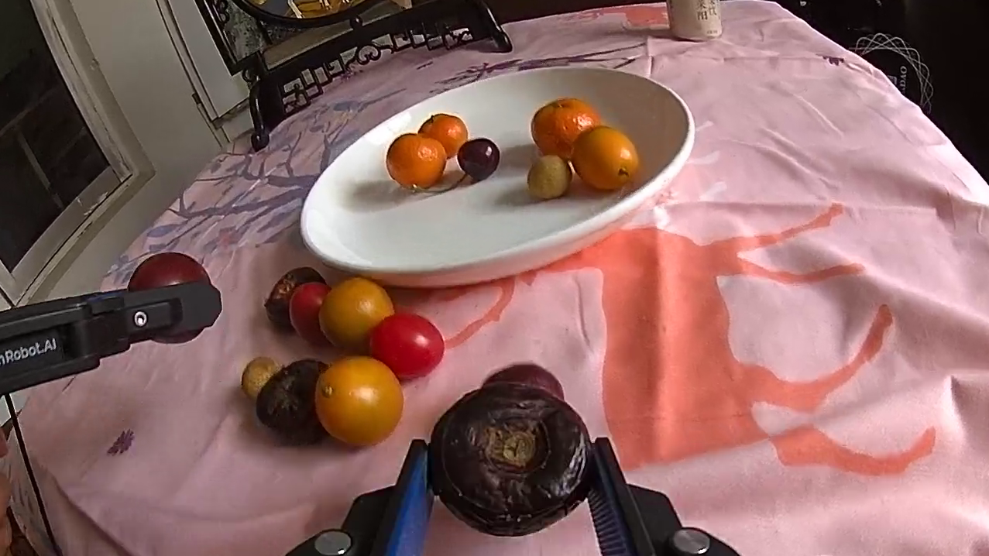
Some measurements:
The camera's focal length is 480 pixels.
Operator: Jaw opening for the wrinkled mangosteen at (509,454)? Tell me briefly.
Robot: Around 1.5 inches across.
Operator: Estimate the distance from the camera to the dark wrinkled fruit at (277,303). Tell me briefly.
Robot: It's 9.9 inches away.
